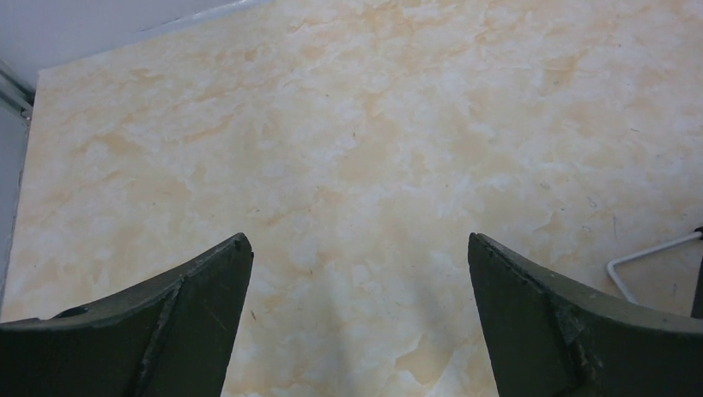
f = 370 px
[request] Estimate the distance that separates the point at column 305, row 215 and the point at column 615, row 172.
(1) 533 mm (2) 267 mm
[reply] (2)
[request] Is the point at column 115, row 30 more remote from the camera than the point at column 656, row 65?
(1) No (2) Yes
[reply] (2)
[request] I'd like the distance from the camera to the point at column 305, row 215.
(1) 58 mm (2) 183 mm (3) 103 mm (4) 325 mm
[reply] (4)
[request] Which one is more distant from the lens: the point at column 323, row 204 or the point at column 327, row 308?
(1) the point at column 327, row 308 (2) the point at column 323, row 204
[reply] (2)
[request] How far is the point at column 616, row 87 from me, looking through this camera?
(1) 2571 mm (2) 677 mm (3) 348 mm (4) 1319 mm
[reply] (3)
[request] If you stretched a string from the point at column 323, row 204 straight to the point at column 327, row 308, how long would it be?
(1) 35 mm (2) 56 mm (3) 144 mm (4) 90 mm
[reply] (4)
